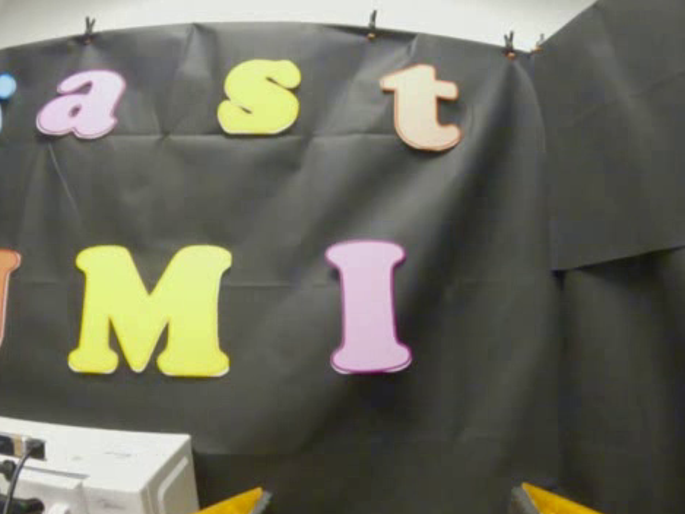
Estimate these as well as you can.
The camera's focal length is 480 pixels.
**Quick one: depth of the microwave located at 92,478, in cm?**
It's roughly 46.4 centimeters from the lens.

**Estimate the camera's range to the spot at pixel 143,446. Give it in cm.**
Approximately 68.0 centimeters.

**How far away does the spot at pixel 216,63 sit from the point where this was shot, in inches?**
The depth is 43.0 inches.

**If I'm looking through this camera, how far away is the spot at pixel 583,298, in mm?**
Depth: 855 millimeters.

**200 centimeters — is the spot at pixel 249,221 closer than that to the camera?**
Yes

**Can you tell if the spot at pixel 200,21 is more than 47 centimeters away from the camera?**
Yes

